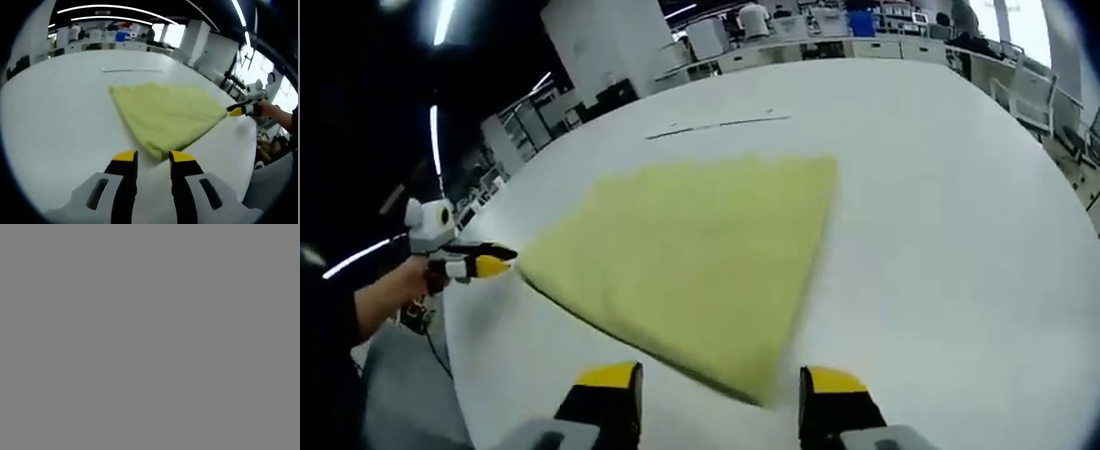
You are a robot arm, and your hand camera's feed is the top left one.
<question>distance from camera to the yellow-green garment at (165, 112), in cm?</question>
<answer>22.4 centimetres.</answer>
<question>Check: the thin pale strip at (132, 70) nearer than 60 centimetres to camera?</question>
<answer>Yes.</answer>
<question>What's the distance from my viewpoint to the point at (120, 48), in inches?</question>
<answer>70.9 inches.</answer>
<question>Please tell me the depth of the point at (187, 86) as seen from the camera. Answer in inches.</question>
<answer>15.5 inches.</answer>
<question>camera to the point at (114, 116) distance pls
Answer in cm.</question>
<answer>18.2 centimetres.</answer>
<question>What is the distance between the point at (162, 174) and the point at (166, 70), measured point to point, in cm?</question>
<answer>48.3 centimetres.</answer>
